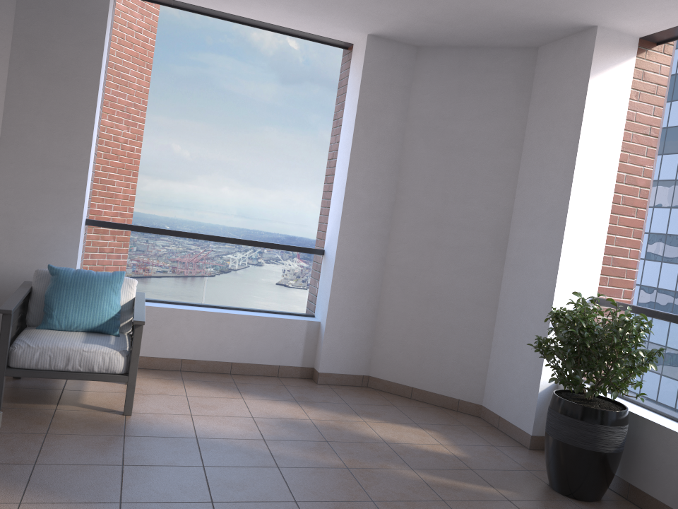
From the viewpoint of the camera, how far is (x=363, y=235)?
5228 millimetres

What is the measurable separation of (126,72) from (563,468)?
6196mm

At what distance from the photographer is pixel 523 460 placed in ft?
13.3

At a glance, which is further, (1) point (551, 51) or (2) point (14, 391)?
(1) point (551, 51)

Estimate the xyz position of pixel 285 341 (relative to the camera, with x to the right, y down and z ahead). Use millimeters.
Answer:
(-447, 726, 5263)

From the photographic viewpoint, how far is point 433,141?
5141 millimetres

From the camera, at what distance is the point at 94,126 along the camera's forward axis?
4526mm

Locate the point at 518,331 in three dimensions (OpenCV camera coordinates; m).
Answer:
(1.32, 0.57, 4.58)

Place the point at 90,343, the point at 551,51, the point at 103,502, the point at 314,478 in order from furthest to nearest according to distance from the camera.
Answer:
the point at 551,51, the point at 90,343, the point at 314,478, the point at 103,502

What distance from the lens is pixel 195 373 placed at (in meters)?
5.01

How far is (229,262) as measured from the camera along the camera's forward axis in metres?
5.26

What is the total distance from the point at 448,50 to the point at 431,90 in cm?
34

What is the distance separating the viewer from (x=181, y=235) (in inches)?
201

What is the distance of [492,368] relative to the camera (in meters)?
4.84

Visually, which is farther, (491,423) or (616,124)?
(491,423)

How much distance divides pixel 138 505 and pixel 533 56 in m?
4.07

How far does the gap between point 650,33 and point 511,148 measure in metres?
1.20

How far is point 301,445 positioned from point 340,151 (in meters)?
2.62

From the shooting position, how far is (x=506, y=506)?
10.8 feet

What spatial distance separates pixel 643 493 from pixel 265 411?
2376mm

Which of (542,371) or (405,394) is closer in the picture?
(542,371)

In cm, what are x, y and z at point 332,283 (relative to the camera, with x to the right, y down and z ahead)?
(-5, 24, 518)

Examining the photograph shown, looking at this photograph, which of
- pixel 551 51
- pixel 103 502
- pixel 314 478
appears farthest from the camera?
pixel 551 51
